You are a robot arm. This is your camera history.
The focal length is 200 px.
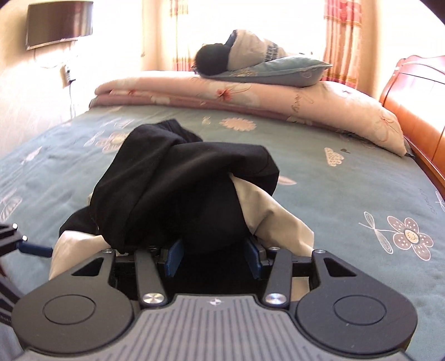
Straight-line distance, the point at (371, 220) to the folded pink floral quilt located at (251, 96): 71.6 centimetres.
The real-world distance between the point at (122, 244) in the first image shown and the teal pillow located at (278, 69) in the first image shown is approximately 99.9 centimetres.
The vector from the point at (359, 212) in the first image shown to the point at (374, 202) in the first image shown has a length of 8.9 centimetres.
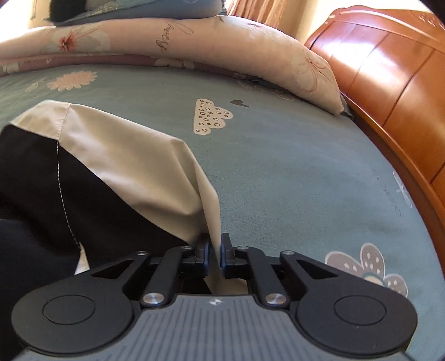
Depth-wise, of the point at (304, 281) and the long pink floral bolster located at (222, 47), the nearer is the point at (304, 281).
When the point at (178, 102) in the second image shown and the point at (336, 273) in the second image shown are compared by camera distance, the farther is the point at (178, 102) in the second image shown.
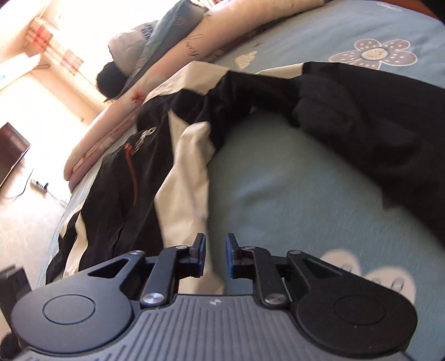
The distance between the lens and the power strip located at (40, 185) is 153.3 centimetres.
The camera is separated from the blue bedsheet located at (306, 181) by 17.5 centimetres.
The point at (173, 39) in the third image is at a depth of 73.1 centimetres.
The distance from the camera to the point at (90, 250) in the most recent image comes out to 38.4 centimetres.
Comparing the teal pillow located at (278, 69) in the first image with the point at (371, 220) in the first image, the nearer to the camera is the point at (371, 220) in the first image.
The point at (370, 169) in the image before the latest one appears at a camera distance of 35.1 centimetres.
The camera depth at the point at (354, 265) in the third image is 11.1 centimetres.
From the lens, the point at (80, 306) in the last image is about 4.8 centimetres away.
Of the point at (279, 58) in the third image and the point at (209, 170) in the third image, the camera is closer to the point at (209, 170) in the third image.
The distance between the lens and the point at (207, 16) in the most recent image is 70.0 centimetres.
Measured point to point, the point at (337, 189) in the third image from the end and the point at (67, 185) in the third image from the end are 72.1 centimetres apart.
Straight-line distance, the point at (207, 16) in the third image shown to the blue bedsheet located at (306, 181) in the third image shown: 95.4 centimetres.
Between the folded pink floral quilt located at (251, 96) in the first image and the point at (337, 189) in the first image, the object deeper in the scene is the folded pink floral quilt located at (251, 96) in the first image.
